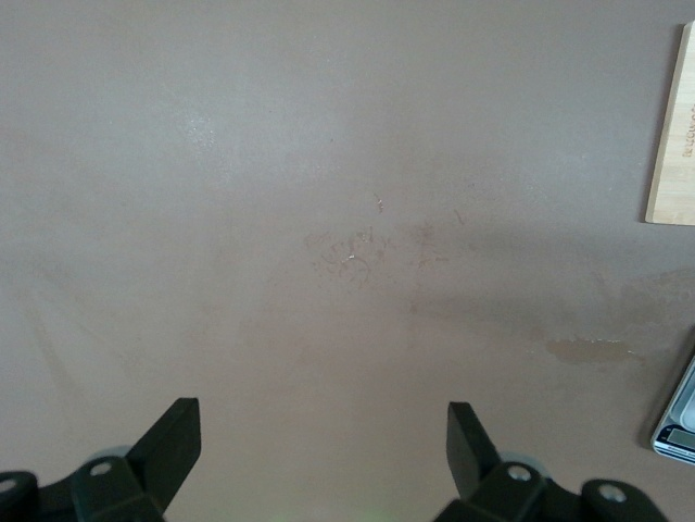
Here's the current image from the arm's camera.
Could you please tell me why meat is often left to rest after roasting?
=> Resting helps the meat hold on to its juices when it is carved.
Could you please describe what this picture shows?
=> A mostly bare, greyish surface with some smudges and a wet-looking patch is seen from above, with two dark gripper fingers at the bottom and a pale wooden board and a silvery device partly visible at the right edge.
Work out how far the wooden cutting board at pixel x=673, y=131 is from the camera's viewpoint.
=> 0.520 metres.
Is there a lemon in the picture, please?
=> No, there is no lemon in view.
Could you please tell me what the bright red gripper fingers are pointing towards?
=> The gripper fingers are black, not red.
